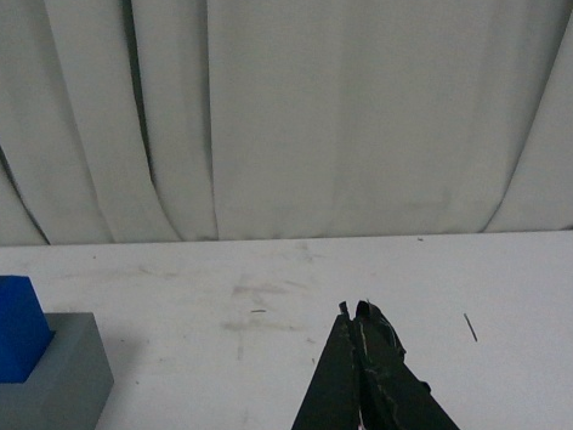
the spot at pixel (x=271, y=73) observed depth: 46.7 cm.
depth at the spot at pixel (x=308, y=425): 6.9 cm.
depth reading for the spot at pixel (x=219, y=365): 43.6 cm.
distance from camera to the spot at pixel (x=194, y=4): 43.0 cm.
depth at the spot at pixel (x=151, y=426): 38.0 cm.
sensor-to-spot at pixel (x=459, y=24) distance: 44.8 cm.
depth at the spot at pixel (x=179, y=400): 40.2 cm.
